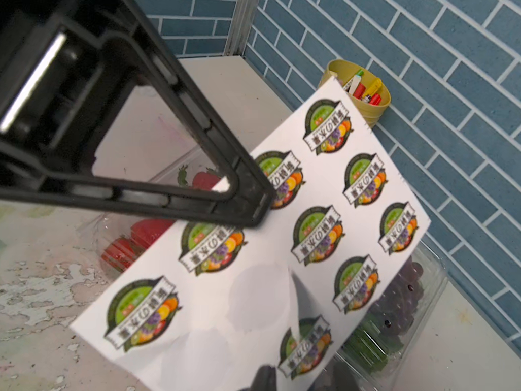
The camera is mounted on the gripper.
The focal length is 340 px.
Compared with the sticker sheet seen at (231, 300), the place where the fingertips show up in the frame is lower.
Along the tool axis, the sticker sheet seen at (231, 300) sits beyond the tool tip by 3 centimetres.
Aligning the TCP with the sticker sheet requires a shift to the left.
